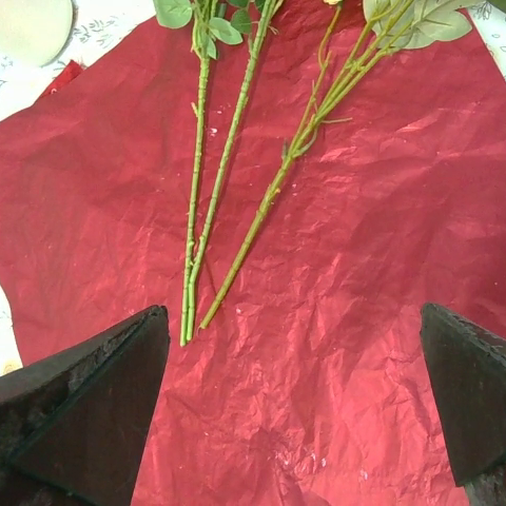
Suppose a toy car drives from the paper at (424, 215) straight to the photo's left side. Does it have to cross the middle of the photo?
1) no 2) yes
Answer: 2
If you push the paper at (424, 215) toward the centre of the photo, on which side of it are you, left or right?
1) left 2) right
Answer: 2
